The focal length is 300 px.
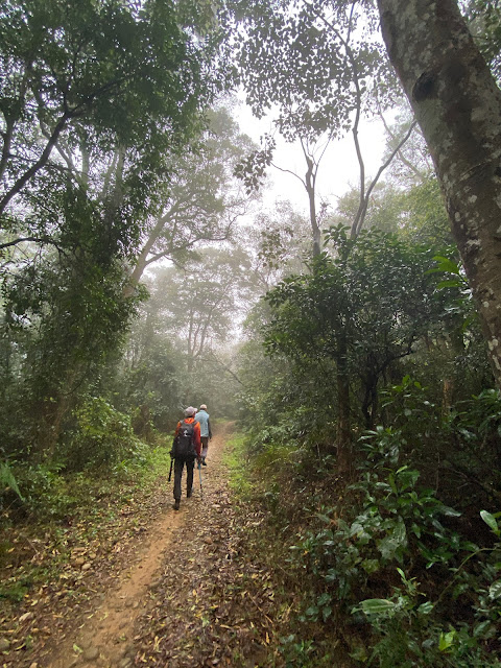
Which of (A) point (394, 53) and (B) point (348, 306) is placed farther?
(B) point (348, 306)

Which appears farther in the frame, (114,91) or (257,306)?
(257,306)

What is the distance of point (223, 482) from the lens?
7.55m

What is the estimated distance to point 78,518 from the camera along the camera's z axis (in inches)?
197

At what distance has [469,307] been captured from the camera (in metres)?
3.20

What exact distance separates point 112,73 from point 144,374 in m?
10.6

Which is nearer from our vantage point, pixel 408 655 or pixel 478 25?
pixel 408 655

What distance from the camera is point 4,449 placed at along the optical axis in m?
5.45

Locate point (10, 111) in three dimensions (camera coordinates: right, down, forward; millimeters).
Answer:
(-3828, -3561, 4723)

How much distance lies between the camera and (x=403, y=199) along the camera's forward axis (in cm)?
1200

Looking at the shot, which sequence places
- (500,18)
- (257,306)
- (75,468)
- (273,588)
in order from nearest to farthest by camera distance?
1. (273,588)
2. (500,18)
3. (75,468)
4. (257,306)

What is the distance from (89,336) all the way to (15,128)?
4088 mm

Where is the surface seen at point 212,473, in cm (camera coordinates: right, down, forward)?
(-112, 410, 870)

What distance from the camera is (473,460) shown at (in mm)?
2973

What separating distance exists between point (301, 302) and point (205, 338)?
24.3 m

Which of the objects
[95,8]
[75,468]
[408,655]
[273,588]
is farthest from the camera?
[75,468]

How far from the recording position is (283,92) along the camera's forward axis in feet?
24.0

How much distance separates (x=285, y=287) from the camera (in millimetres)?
5203

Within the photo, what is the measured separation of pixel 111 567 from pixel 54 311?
448 cm

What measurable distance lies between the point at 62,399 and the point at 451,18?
7711 mm

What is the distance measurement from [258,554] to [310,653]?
1.61 meters

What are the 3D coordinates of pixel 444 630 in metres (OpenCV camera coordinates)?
(1.43, 2.20, 2.19)

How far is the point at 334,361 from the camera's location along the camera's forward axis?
5297 millimetres
